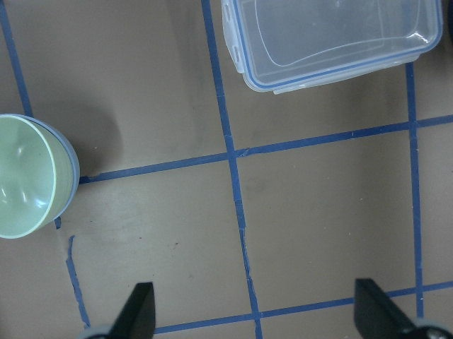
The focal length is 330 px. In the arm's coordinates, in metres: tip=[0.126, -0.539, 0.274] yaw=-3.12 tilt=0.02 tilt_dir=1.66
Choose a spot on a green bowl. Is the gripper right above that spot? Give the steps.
Green bowl: at (37, 173)
Where the gripper would land: (237, 184)
Offset right in the image ~ -0.262 m
Offset up in the image ~ 0.022 m
Image right, in the arm's axes = (cos(yaw), sin(yaw)) = (cos(-3.12), sin(-3.12)) = (-1.000, -0.022)
Image up, in the arm's axes = (-sin(yaw), cos(yaw)) = (0.022, -1.000)
Move = offset right * image right + offset up * image up = -0.262 * (-1.000, -0.022) + 0.022 * (0.022, -1.000) = (0.262, -0.016) m
Goal = tip + move = (0.126, -0.539) + (0.262, -0.016) = (0.388, -0.555) m
Distance to move = sqrt(0.262**2 + (-0.016)**2) = 0.262 m
Lined up (within 0.02 m)? 0.262 >= 0.02, so no
